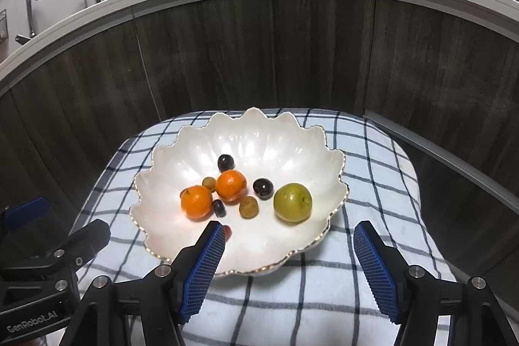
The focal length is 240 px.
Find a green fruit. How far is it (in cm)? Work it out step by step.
Position in the image: (293, 199)
Opposite edges: (292, 183), (292, 222)
Size in the image = 222 − 183 = 39 px
Physical size ≈ 4.7 cm
Depth = focal length × physical size ÷ size in the image = 240 × 4.7 ÷ 39 = 28.9 cm
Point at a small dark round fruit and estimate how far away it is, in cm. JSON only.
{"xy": [263, 187], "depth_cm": 31.6}
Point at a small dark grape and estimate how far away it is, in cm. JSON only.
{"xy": [219, 208], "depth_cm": 29.5}
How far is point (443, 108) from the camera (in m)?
0.436
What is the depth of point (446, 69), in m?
0.386
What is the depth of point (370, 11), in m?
0.445
